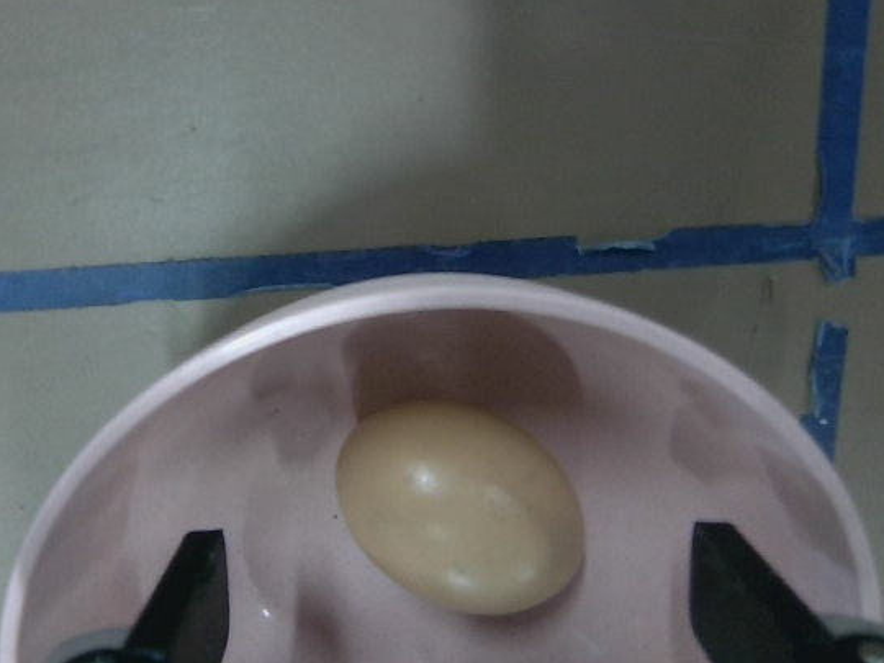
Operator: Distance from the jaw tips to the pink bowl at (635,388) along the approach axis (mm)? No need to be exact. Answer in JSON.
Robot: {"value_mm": 13}
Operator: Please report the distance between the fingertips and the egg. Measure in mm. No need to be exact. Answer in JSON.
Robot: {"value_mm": 10}
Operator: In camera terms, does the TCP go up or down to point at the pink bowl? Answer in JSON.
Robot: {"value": "up"}
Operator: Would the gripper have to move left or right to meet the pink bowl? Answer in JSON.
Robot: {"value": "right"}
